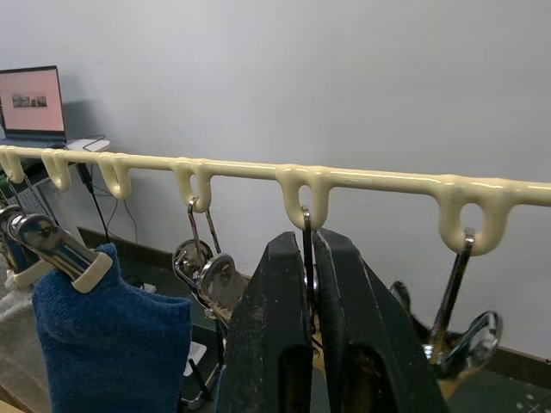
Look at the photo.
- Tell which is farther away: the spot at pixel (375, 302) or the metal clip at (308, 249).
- It would be the metal clip at (308, 249).
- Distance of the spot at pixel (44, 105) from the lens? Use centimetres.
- About 98.2 centimetres.
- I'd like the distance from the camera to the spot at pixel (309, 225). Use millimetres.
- The spot at pixel (309, 225) sits about 105 millimetres away.
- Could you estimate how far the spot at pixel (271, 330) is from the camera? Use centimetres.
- 6.1 centimetres from the camera.
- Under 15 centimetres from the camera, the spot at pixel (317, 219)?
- Yep.
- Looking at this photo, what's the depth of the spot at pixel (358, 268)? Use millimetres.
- Maybe 76 millimetres.
